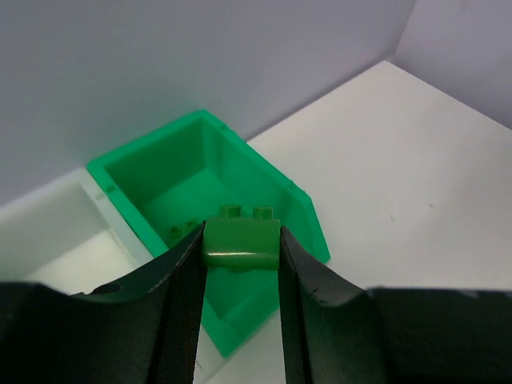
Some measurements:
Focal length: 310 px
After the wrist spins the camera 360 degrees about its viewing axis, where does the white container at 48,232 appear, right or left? left
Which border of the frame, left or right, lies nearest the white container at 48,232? left
